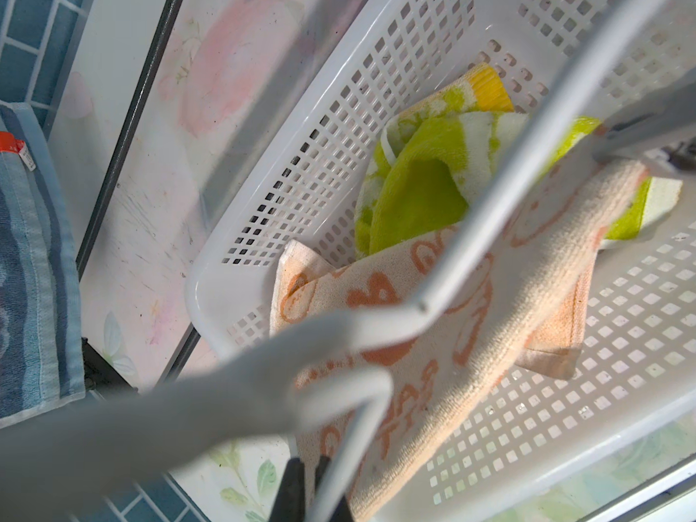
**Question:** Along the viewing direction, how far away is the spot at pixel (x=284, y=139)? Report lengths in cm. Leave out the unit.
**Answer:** 21.8

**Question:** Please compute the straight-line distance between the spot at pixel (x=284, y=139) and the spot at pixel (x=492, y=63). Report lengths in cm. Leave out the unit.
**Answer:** 16.9

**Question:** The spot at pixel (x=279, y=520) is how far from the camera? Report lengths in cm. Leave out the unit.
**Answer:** 6.5

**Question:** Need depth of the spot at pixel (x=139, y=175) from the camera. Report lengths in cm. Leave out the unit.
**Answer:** 36.2

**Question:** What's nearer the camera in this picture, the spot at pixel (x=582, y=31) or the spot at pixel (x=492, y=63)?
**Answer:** spot at pixel (x=582, y=31)

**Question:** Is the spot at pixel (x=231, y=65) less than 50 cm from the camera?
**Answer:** Yep

